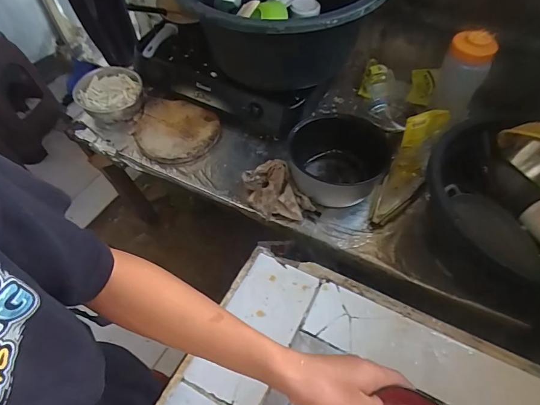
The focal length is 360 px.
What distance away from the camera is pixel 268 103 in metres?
1.004

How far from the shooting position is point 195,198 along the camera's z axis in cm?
156.5

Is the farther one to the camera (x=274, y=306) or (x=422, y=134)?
(x=422, y=134)

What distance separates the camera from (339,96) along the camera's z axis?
1.129 meters

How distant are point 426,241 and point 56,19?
7.874 ft

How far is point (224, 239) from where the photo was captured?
60.34 inches

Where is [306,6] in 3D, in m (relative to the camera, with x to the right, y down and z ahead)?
(0.103, -0.547, 0.997)

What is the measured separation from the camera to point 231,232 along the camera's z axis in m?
1.514

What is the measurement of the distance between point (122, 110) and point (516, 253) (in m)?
1.036

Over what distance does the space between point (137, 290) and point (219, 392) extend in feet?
0.768

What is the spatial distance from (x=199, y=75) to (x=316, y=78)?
33.8cm

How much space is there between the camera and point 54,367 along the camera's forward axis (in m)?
0.287

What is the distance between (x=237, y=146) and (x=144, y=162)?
263 millimetres

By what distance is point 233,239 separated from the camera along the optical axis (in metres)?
1.507

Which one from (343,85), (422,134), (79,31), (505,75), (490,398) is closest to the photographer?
(490,398)

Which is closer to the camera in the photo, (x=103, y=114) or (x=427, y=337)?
(x=427, y=337)

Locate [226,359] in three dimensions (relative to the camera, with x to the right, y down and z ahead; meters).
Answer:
(-0.044, 0.158, 0.360)

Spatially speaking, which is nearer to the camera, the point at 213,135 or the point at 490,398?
the point at 490,398

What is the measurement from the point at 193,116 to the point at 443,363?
0.867m

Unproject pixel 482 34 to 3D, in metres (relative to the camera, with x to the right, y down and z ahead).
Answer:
(0.492, -0.389, 0.824)

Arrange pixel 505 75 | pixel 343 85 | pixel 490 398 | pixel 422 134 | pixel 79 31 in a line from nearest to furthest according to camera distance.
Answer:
pixel 490 398, pixel 422 134, pixel 343 85, pixel 505 75, pixel 79 31

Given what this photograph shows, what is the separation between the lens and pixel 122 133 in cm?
107.3

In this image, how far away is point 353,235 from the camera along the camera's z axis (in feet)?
2.776
